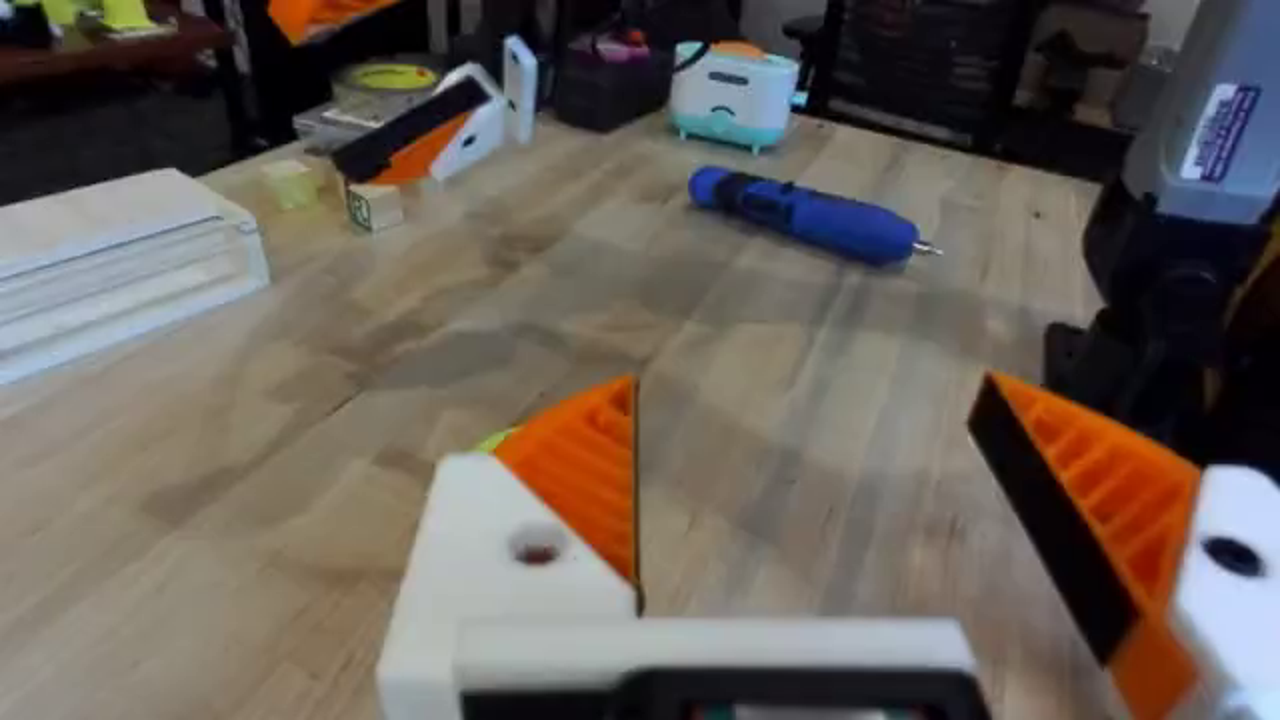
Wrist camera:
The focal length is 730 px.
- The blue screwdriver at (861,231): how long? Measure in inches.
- Based on the photo, the length of the blue screwdriver at (861,231) is estimated at 9.2 in.
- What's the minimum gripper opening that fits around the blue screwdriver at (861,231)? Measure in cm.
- The width of the blue screwdriver at (861,231) is 4.3 cm.
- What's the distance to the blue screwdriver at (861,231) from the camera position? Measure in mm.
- The camera sees the blue screwdriver at (861,231) at a depth of 602 mm.
